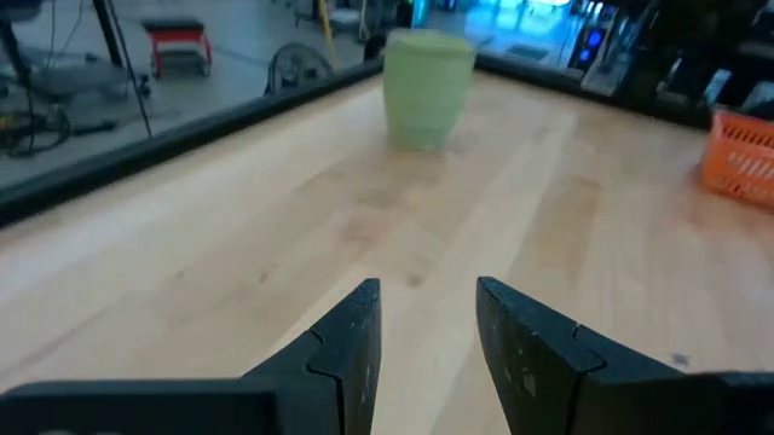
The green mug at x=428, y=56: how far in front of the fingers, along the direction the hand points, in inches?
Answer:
11.0 in forward.
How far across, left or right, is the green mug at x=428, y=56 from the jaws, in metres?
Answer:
Just about 0.023 m right.
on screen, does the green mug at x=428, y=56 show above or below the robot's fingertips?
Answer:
The green mug at x=428, y=56 appears above the robot's fingertips in the image.
